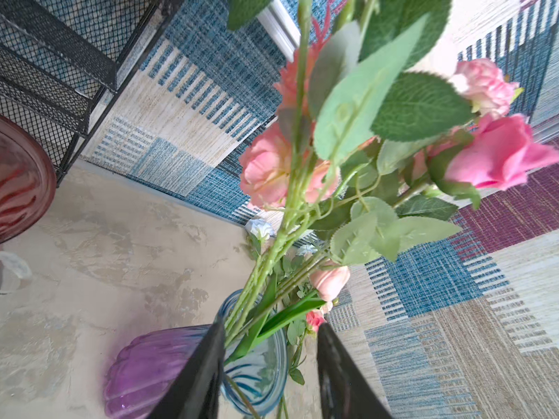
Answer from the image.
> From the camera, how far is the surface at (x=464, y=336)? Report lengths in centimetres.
Approx. 62.3 cm
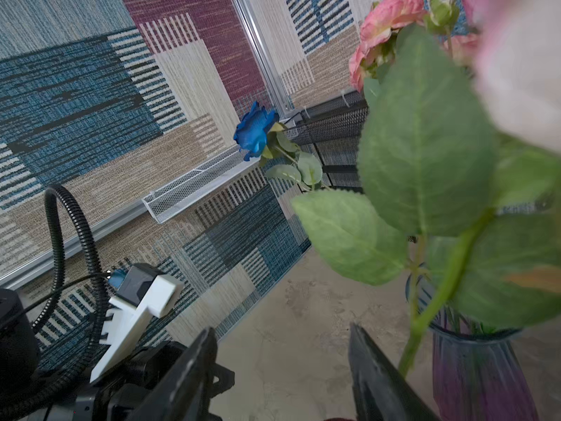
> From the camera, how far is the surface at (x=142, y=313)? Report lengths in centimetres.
Approx. 20.6 cm
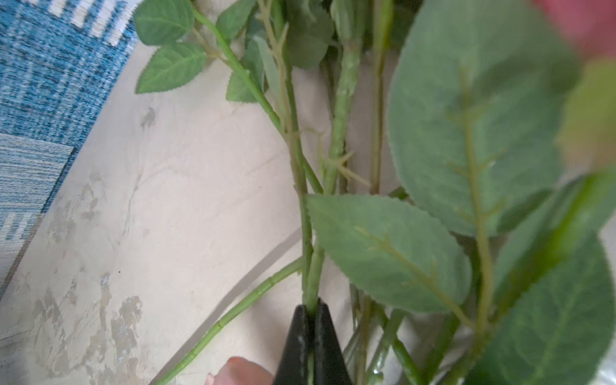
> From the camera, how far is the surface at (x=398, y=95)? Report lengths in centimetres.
Approx. 6.2 cm
